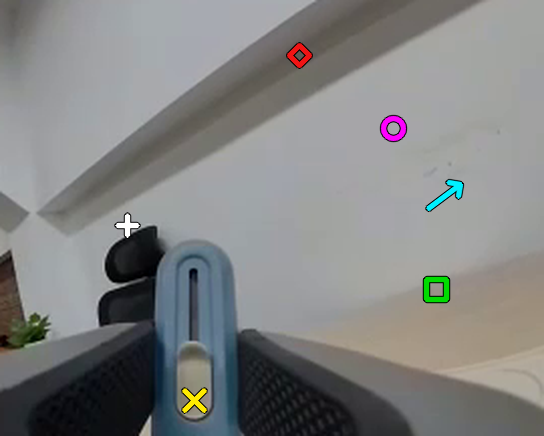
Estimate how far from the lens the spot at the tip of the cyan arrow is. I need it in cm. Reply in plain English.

The spot at the tip of the cyan arrow sits about 71.3 cm away.

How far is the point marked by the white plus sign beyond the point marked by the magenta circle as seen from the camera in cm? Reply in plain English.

Roughly 39.4 cm.

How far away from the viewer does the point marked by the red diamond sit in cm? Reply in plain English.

That's 80.3 cm.

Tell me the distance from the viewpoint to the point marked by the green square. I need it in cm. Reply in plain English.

Depth: 72.2 cm.

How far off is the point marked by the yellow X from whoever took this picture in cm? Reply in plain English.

Maybe 10.2 cm.

